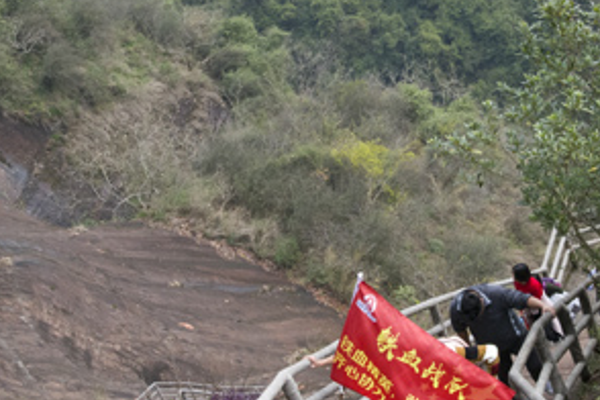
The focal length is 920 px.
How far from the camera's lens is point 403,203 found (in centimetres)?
2927

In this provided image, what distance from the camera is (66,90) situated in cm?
3170

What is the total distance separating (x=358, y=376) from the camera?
4.99 m

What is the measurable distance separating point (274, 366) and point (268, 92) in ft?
54.4

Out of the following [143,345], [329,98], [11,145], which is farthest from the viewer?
[329,98]

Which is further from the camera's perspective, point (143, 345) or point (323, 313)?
point (323, 313)

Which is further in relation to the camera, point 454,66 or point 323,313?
point 454,66

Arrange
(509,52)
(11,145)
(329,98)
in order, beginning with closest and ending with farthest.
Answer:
(11,145), (329,98), (509,52)

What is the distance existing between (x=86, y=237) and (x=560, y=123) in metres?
17.5

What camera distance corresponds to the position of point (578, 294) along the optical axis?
8.73m

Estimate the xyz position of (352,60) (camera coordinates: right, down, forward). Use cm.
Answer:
(272, -720, 4772)

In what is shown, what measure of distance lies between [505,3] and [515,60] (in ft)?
10.5

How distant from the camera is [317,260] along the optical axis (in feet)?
88.6

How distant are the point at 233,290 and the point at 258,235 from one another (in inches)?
124

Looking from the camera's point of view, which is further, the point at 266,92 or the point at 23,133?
the point at 266,92

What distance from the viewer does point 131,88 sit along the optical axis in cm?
3364

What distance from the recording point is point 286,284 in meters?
26.5

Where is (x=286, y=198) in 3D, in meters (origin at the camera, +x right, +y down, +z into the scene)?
(-0.37, -0.03, 28.73)

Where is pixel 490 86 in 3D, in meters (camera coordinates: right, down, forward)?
(9.45, -5.64, 44.98)

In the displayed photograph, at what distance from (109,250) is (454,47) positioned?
87.7ft

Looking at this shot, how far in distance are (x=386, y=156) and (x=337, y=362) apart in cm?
2549

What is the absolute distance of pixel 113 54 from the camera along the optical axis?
34.3 m

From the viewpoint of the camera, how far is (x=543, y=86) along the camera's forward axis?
33.4ft
